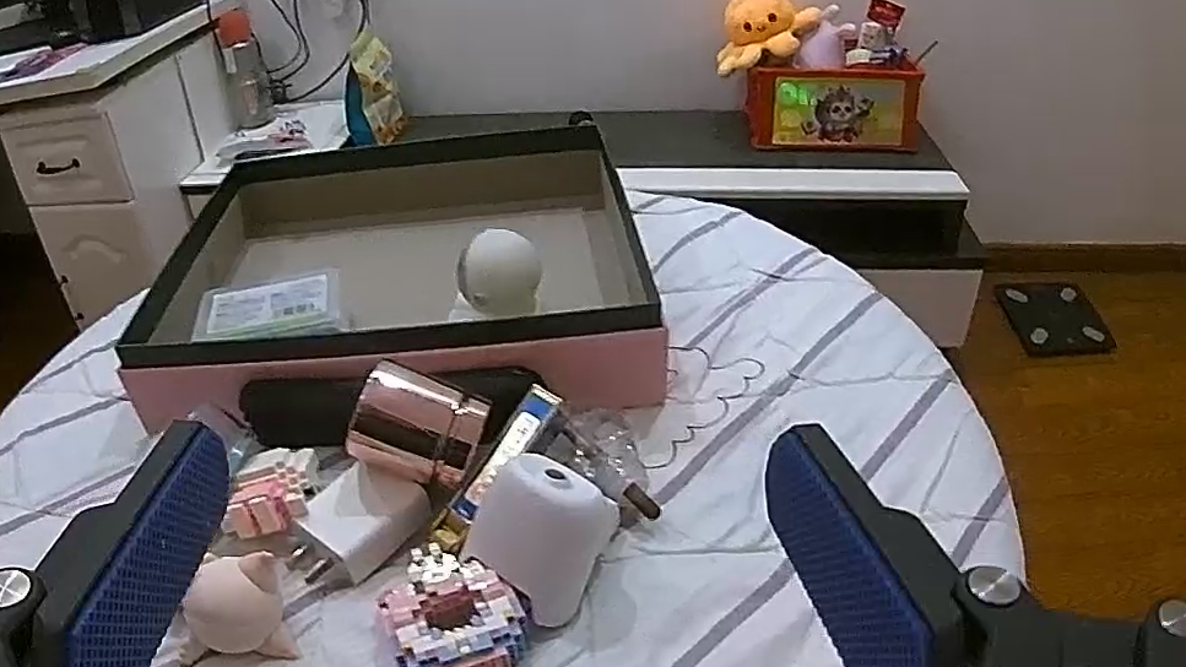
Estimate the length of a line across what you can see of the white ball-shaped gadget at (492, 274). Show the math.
True span: about 4.3 cm
Edge pixels: (456, 274), (541, 274)
Apparent span = 541 - 456 = 85 px
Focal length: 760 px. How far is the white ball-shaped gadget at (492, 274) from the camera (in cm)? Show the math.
Distance = focal length * true span / apparent span = 760 * 4.3 / 85 = 38.4 cm
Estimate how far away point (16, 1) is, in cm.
152.1
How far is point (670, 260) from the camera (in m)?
0.47
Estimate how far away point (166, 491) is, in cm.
9.1
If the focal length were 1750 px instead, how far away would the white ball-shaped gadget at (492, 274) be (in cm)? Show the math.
Distance = focal length * true span / apparent span = 1750 * 4.3 / 85 = 88.5 cm
